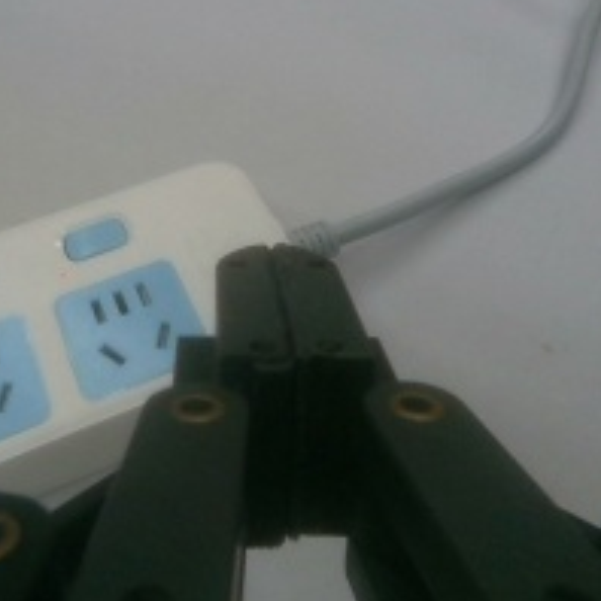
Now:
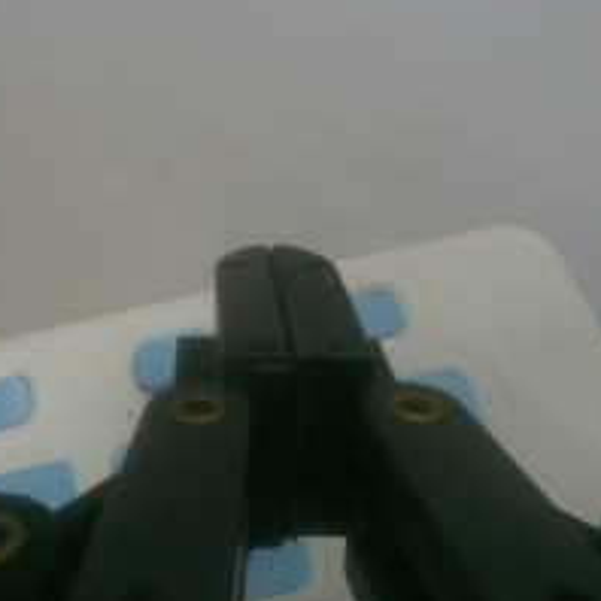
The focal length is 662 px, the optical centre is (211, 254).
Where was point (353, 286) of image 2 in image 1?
[92, 218]
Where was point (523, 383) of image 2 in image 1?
[215, 262]
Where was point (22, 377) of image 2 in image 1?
out of view
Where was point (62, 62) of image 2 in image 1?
out of view
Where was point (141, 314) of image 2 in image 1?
out of view
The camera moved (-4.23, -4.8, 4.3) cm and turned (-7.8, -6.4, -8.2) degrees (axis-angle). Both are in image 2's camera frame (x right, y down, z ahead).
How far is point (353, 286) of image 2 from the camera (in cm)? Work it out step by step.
Match in image 1: (92, 218)
Lens distortion: small
With the camera's turn undone = (92, 218) rotated by (7.8, 6.4, 8.2) degrees = (178, 116)
Disparity in x = 178 − 353 = -175 px
Pixels from centre = 178 − 211 = -33 px
Depth = (focal length × move right − pixels from centre × move ahead) ÷ disparity = (662 × (-4.23) − (-33) × 4.3) ÷ (-175) = (-2800.26 − (-141.9)) ÷ (-175) = -2658.36 ÷ (-175) = 15.2 cm
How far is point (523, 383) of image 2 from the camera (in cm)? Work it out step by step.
Match in image 1: (215, 262)
Lens distortion: small
With the camera's turn undone = (215, 262) rotated by (7.8, 6.4, 8.2) degrees = (295, 177)
Disparity in x = 295 − 523 = -228 px
Pixels from centre = 295 − 211 = 84 px
Depth = (focal length × move right − pixels from centre × move ahead) ÷ disparity = (662 × (-4.23) − 84 × 4.3) ÷ (-228) = (-2800.26 − 361.2) ÷ (-228) = -3161.46 ÷ (-228) = 13.9 cm
